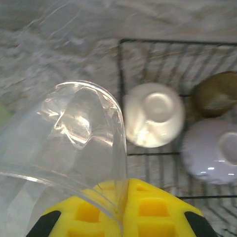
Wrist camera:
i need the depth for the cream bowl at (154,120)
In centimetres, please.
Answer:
28.9 centimetres.
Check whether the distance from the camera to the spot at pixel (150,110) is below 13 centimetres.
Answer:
No
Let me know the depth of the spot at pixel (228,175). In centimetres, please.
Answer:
Around 28.9 centimetres.
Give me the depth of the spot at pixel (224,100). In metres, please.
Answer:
Looks like 0.296 metres.
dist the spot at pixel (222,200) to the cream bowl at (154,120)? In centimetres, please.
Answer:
Close to 22.0 centimetres.
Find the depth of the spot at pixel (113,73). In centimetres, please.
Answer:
I'd estimate 39.4 centimetres.
